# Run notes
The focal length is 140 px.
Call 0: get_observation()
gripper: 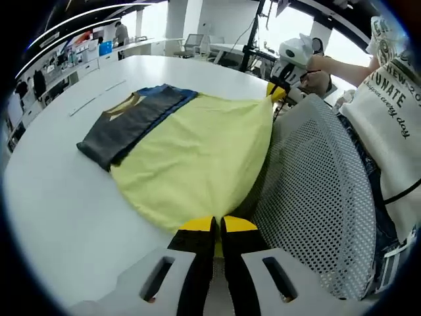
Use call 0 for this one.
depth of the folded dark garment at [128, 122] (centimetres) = 27
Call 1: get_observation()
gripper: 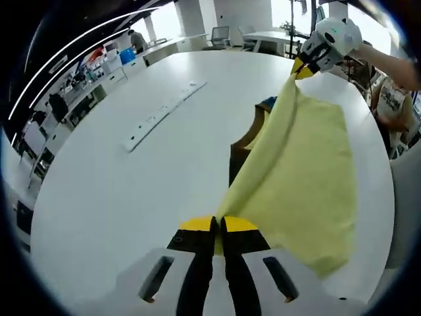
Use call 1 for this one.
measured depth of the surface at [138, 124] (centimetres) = 29
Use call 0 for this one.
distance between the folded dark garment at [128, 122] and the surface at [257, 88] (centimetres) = 49
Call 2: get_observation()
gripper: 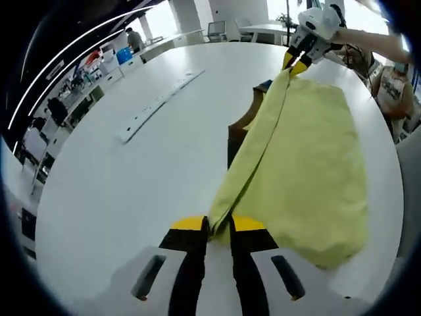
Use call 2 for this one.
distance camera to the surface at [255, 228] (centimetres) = 9
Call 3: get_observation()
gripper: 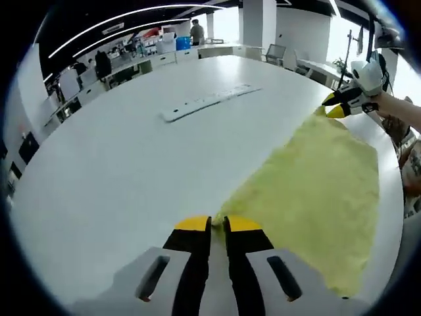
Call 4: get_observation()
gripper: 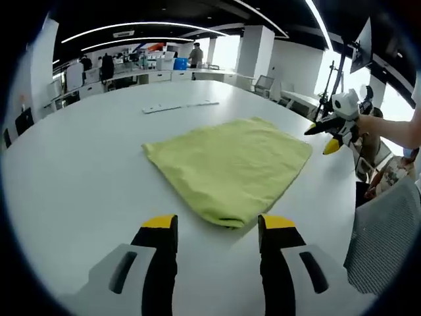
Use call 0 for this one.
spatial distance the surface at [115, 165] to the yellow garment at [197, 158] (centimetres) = 16
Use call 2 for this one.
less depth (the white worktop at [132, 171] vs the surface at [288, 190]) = surface at [288, 190]
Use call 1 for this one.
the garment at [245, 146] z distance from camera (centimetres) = 21
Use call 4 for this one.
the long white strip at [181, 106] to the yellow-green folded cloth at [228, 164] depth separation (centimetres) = 21
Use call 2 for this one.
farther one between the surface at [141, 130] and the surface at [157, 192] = surface at [141, 130]
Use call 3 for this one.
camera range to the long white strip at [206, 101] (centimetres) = 30
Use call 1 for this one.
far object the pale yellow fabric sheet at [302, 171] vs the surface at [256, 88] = surface at [256, 88]
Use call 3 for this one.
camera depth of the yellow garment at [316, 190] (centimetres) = 14
